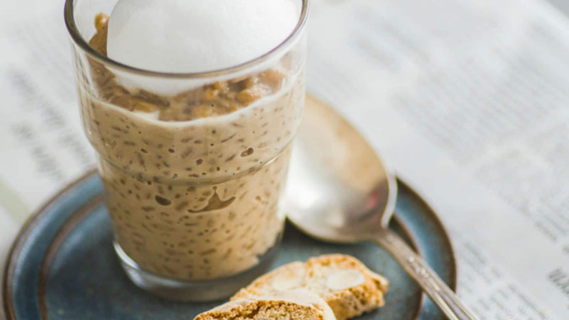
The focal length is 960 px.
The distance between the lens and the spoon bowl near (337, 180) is 34 cm.
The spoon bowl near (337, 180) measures 3 cm across.
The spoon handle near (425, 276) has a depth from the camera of 30 cm.
